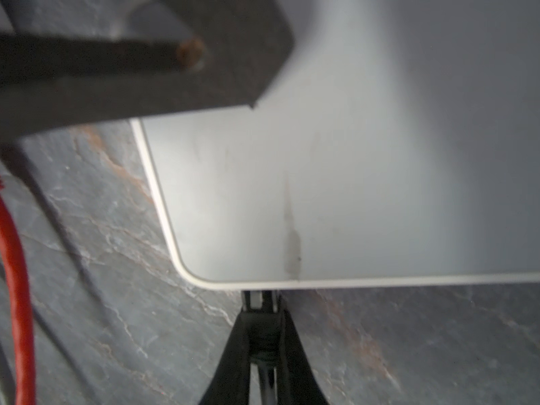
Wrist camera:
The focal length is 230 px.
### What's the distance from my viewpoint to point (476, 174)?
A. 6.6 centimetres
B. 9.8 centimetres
A.

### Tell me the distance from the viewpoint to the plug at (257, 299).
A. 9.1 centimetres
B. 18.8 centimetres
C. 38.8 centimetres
A.

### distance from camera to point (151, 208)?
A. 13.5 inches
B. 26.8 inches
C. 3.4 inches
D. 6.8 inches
C.

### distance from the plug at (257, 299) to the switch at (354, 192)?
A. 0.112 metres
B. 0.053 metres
B.

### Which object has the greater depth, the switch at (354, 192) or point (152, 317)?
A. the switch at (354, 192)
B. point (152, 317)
B.

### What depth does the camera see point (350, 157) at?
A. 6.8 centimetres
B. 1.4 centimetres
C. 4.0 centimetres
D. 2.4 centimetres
A.

